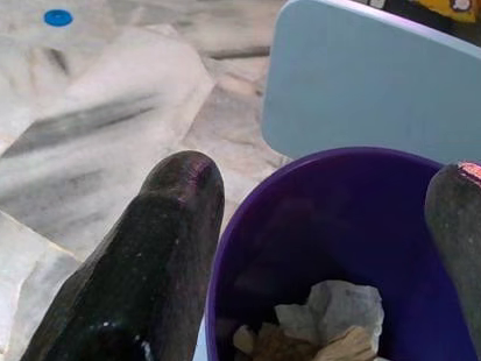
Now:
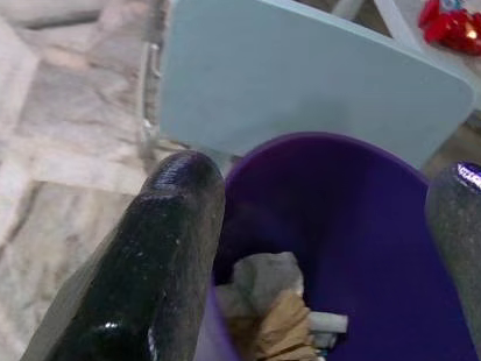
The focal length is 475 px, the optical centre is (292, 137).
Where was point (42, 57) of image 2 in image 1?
[217, 83]
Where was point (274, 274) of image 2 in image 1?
[350, 305]
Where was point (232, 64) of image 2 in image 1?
[329, 78]
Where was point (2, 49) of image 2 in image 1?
[188, 73]
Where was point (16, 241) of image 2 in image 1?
hidden
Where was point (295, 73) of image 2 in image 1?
[394, 92]
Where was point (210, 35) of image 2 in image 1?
[308, 46]
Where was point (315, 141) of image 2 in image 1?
[389, 158]
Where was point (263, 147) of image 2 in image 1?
[325, 154]
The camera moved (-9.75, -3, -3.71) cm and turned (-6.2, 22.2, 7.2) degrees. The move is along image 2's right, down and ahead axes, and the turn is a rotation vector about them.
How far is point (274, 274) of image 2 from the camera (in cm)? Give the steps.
Match in image 1: (350, 305)
Lens distortion: small
Corrected for the turn = (350, 305) rotated by (6.2, -22.2, -7.2) degrees = (182, 255)
Disparity in x = 182 - 274 = -92 px
Pixels from centre = 182 - 292 = -110 px
Depth = (focal length · move right - pixels from centre · move ahead) / disparity = (475 · (-9.75) - (-110) · (-3.71)) / (-92) = (-4631.25 - 408.1) / (-92) = -5039.35 / (-92) = 54.8 cm
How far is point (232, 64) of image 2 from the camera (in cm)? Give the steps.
Match in image 1: (329, 78)
Lens distortion: small
Corrected for the turn = (329, 78) rotated by (6.2, -22.2, -7.2) degrees = (127, 28)
Disparity in x = 127 - 232 = -105 px
Pixels from centre = 127 - 292 = -165 px
Depth = (focal length · move right - pixels from centre · move ahead) / disparity = (475 · (-9.75) - (-165) · (-3.71)) / (-105) = (-4631.25 - 612.15) / (-105) = -5243.4 / (-105) = 49.9 cm
